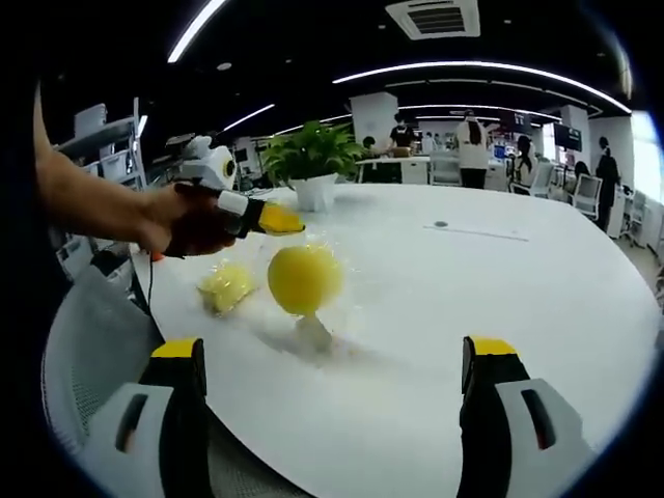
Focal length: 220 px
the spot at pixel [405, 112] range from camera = 515.0 centimetres.
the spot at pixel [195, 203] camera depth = 21.6 centimetres.
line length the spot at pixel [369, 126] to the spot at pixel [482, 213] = 525.1 centimetres.
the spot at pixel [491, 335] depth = 20.1 centimetres.
